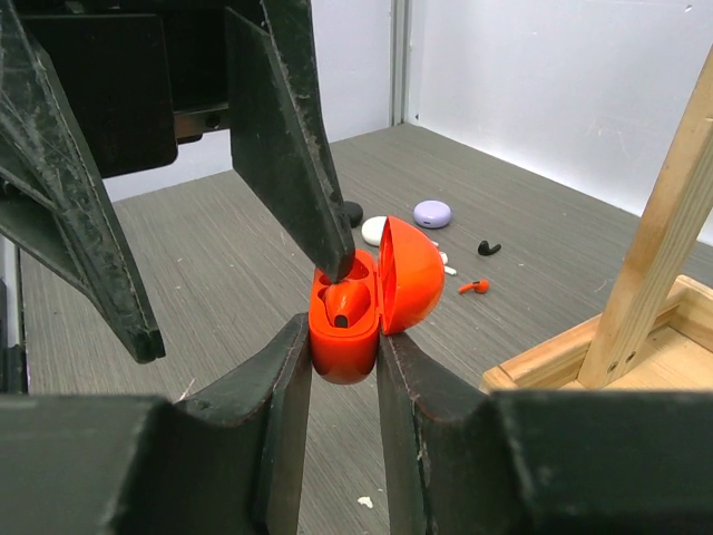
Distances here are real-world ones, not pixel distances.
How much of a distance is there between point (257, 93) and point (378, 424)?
276mm

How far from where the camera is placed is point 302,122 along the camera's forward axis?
0.118 metres

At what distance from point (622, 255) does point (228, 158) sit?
0.624 m

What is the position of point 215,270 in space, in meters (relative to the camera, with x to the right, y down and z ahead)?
(-0.157, -0.002, 0.510)

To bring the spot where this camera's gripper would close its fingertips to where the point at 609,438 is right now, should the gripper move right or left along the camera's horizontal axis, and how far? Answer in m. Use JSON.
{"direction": "right", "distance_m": 0.021}

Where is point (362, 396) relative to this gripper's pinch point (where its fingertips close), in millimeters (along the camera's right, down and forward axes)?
(12, 84, 212)

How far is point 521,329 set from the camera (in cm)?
41.6

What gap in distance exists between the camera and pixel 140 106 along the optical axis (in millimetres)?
138

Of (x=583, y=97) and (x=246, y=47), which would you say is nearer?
(x=246, y=47)

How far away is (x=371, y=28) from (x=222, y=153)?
0.368 meters

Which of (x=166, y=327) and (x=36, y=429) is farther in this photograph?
(x=166, y=327)

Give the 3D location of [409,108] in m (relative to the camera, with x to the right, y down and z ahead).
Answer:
(0.125, -0.346, 0.923)

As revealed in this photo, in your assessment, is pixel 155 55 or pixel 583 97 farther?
pixel 583 97

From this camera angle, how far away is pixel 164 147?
151 mm

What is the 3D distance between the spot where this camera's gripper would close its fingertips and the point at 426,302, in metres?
0.039

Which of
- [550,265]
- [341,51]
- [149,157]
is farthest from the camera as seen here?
[341,51]

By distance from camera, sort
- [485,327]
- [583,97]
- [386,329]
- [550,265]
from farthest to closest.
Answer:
[583,97], [550,265], [485,327], [386,329]

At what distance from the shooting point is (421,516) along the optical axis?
66mm

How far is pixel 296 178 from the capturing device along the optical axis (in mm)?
124

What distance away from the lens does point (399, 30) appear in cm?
83.3

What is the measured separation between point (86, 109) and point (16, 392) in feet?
1.165

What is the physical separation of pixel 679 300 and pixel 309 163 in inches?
15.84

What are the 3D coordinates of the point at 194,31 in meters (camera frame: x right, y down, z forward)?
(-0.050, -0.077, 0.139)

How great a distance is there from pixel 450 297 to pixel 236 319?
0.221m

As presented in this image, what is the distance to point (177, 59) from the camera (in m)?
0.142

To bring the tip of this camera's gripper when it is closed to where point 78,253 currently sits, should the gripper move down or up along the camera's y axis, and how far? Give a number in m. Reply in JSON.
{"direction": "up", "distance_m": 0.022}

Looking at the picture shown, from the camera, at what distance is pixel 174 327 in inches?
17.17
